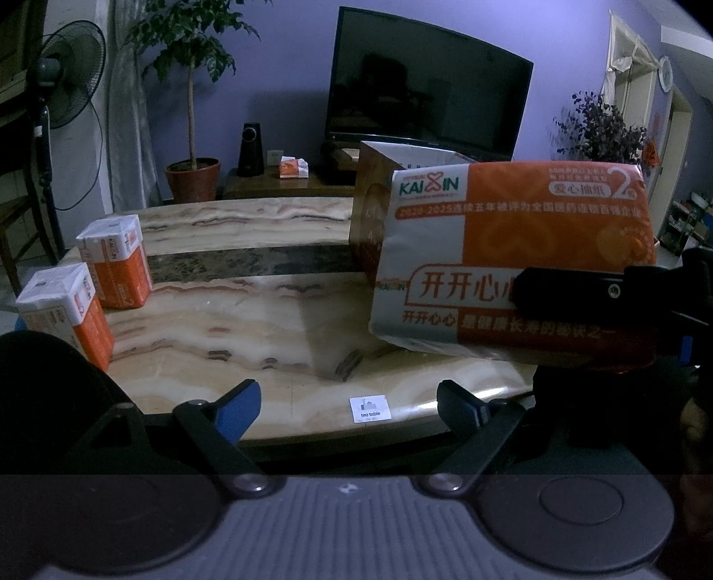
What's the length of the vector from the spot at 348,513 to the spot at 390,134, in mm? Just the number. 1606
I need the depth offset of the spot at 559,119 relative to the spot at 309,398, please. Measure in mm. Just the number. 1328
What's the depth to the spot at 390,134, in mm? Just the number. 1398
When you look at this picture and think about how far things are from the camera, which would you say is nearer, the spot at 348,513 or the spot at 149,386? spot at 348,513
